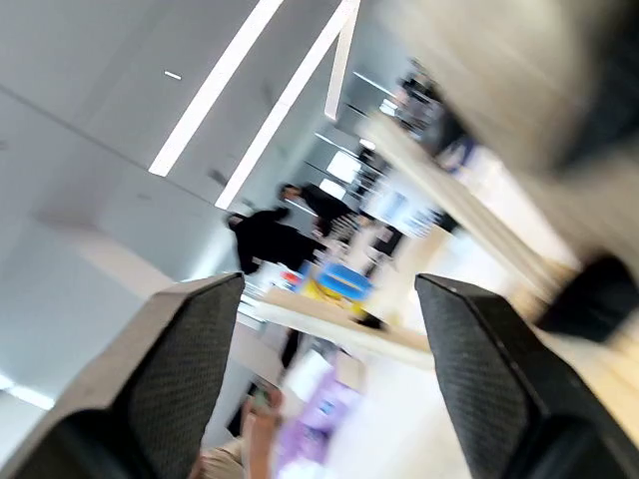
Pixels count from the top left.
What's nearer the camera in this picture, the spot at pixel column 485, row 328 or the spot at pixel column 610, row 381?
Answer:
Of the spot at pixel column 485, row 328 and the spot at pixel column 610, row 381, the shallower in depth is the spot at pixel column 485, row 328.
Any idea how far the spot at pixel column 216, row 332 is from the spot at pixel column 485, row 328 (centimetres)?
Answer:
Going straight from the spot at pixel column 216, row 332 to the spot at pixel column 485, row 328 covers 7 centimetres.
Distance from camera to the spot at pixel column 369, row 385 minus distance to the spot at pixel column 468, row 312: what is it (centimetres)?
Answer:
The difference in camera distance, the spot at pixel column 369, row 385 minus the spot at pixel column 468, row 312, is 47 centimetres.
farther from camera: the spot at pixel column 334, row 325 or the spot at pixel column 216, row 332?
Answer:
Between the spot at pixel column 334, row 325 and the spot at pixel column 216, row 332, the object deeper in the scene is the spot at pixel column 334, row 325.
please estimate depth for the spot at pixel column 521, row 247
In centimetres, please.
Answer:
In this image, the depth of the spot at pixel column 521, row 247 is roughly 23 centimetres.
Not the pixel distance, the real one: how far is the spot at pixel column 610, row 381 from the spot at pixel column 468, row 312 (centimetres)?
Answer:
As the crow flies, the spot at pixel column 610, row 381 to the spot at pixel column 468, row 312 is 17 centimetres.
